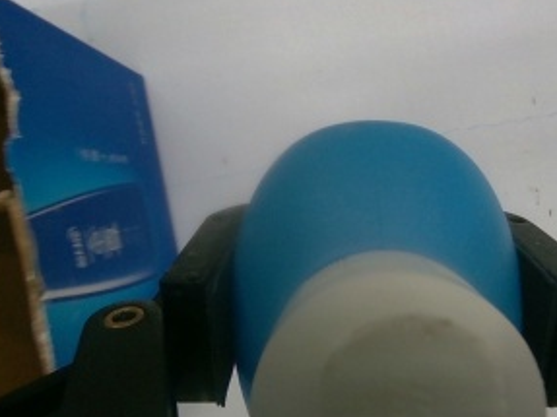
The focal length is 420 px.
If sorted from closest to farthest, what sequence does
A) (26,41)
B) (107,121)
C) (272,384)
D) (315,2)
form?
(272,384) < (26,41) < (107,121) < (315,2)

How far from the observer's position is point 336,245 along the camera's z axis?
0.072 metres

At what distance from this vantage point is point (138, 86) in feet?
1.087

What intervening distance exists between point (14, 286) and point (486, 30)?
380 mm

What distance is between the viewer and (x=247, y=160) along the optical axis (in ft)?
1.100

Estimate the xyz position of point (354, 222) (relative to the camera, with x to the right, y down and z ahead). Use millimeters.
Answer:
(13, 2, 74)

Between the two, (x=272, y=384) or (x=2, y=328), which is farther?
(x=2, y=328)

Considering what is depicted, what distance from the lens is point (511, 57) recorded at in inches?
11.82

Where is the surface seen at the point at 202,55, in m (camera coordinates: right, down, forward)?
(-0.058, -0.120, 0.337)

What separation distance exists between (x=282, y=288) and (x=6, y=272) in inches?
11.20

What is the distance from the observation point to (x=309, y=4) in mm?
323

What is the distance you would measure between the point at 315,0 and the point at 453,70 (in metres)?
0.118

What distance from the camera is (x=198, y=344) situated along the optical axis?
2.95 inches

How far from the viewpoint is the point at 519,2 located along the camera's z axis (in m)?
0.298

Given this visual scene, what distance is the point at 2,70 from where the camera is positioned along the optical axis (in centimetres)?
19.1

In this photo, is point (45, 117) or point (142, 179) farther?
point (142, 179)

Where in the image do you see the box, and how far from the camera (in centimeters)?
[92,198], 24.0 centimeters

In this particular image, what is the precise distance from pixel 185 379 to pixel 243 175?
0.266 metres
